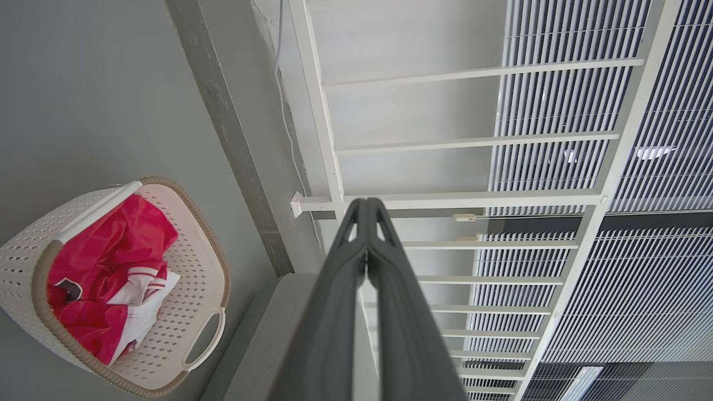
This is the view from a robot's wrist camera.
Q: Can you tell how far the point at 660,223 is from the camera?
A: 0.906 m
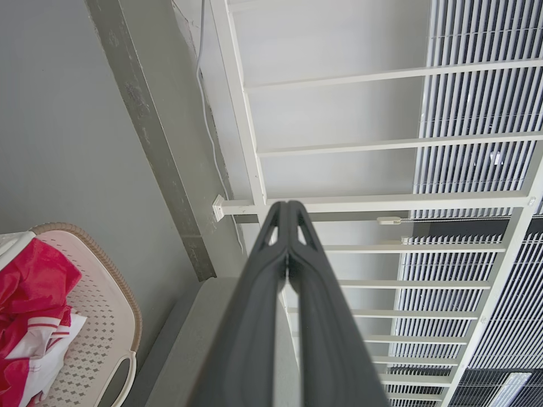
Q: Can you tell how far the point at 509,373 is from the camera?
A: 1.376 m
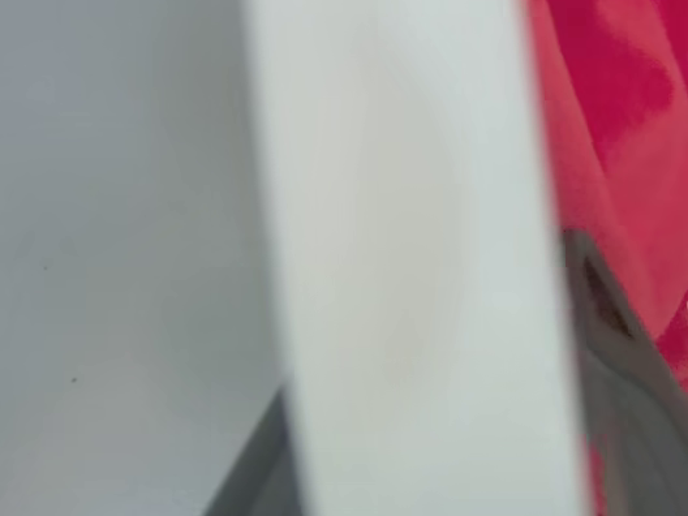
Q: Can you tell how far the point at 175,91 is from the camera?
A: 0.185 m
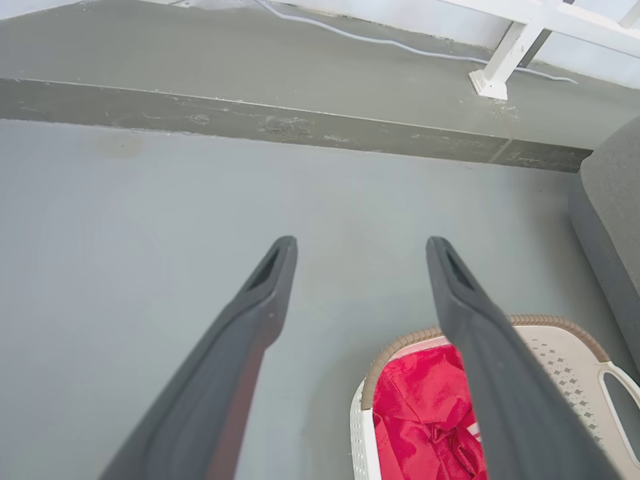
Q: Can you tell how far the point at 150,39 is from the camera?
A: 0.533 m
